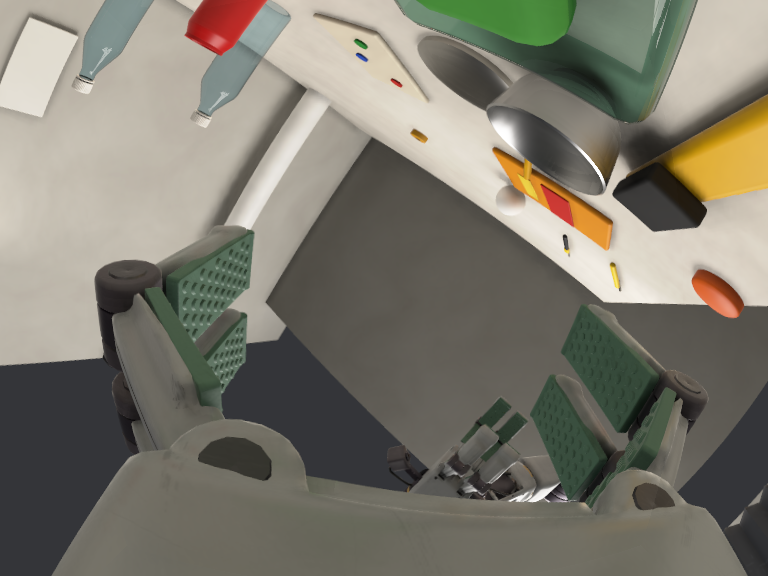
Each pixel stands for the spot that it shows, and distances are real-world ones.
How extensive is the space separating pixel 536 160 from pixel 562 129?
0.10 meters

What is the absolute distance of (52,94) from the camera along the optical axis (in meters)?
0.69

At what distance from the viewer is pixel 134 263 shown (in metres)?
0.07

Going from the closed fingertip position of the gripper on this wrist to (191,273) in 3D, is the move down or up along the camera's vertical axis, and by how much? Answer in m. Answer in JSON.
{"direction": "up", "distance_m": 0.019}

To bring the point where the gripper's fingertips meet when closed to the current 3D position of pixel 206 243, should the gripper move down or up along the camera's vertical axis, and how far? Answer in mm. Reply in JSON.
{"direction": "up", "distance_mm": 28}

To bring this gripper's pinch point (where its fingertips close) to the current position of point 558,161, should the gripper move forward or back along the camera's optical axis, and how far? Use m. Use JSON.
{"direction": "forward", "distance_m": 0.143}

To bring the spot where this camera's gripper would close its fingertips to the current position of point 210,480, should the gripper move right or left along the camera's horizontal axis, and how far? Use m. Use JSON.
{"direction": "left", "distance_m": 0.025}

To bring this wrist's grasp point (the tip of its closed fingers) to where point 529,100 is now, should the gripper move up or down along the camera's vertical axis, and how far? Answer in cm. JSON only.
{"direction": "up", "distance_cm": 12.7}

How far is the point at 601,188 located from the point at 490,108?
92mm

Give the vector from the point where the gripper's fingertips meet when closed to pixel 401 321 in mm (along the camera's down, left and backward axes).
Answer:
(149, -77, -1737)

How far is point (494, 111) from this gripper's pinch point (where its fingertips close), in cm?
19.8

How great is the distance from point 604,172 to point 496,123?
0.10 meters

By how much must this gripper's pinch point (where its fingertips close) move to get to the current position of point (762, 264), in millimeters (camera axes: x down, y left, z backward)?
(-34, -287, -64)

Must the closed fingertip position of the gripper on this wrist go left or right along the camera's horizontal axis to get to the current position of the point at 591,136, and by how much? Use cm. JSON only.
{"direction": "right", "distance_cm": 11.2}

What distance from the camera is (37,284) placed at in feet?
3.22

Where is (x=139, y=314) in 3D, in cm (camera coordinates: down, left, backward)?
(0.5, 4.6, -6.1)

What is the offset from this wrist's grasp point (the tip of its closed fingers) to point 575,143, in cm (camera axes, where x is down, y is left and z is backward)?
(-9.8, -10.0, -5.9)

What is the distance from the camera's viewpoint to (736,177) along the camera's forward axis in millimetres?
135

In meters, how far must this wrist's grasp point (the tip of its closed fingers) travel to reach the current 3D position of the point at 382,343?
1.80

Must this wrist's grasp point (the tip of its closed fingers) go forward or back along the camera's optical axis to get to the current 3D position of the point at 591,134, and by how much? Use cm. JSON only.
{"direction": "forward", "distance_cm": 5.9}
